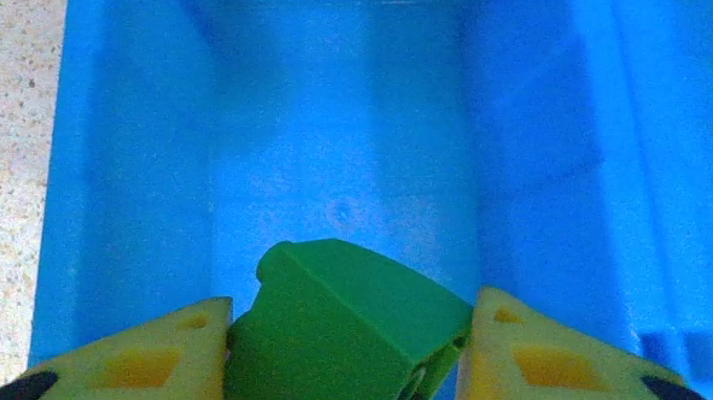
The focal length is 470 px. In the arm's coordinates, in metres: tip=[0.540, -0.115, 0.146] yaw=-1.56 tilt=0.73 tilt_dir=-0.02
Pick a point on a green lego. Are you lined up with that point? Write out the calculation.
Green lego: pixel (343, 328)
Where the gripper would land if it went straight down: (342, 324)
Error right in the image ≈ 0.000 m
Error up in the image ≈ 0.001 m
Image right, in the arm's axes = (cos(yaw), sin(yaw)) = (cos(-1.56), sin(-1.56)) = (0.011, -1.000)
Image up, in the arm's axes = (-sin(yaw), cos(yaw)) = (1.000, 0.011)
Move = error right × image right + error up × image up = 0.000 × (0.011, -1.000) + 0.001 × (1.000, 0.011) = (0.001, 0.000) m
Goal = tip + move = (0.540, -0.115) + (0.001, 0.000) = (0.541, -0.115) m
Length of the move = √(0.001² + 0.000²) = 0.001 m
Lined up (within 0.02 m)? 0.001 < 0.02, so yes
